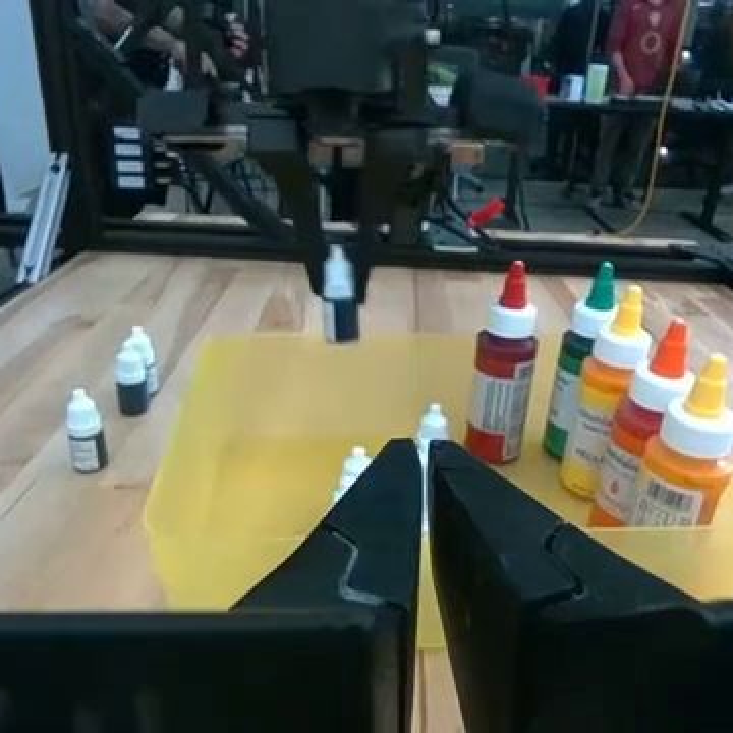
Query: Am I to the right of the yellow tray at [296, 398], meaning I should slide left? Reply YES or NO.
Result: YES
Query: How far ahead of your fingertips is the small white-capped bottle at [86, 444], counting only the way the gripper faces? A rough figure will do.
Result: 23 cm from the fingertips.
Query: Need the left-right offset of the small white-capped bottle at [86, 444] wrt the fingertips. A rough figure will do.
Result: Something like 17 cm to the left.
